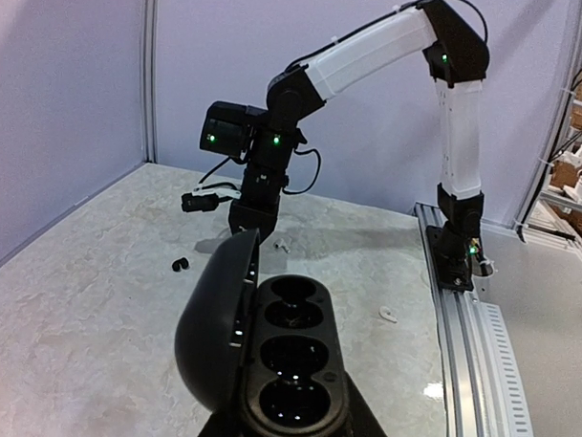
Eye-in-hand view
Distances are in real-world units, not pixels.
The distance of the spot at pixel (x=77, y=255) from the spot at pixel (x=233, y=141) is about 33.2 cm.
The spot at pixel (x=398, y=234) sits 63.7 cm from the camera.
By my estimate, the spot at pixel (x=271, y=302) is 9.0 cm from the camera.
